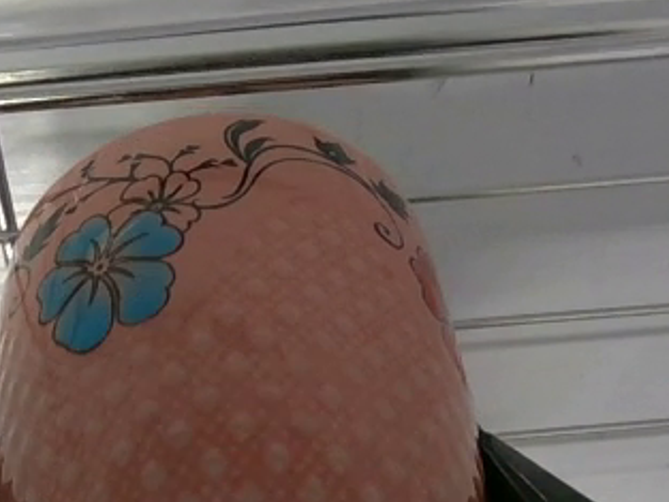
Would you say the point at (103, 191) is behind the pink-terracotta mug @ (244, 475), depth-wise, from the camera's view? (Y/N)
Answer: Y.
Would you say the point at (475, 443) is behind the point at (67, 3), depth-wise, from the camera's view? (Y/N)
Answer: N.
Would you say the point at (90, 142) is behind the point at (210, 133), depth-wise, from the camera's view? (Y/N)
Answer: Y.
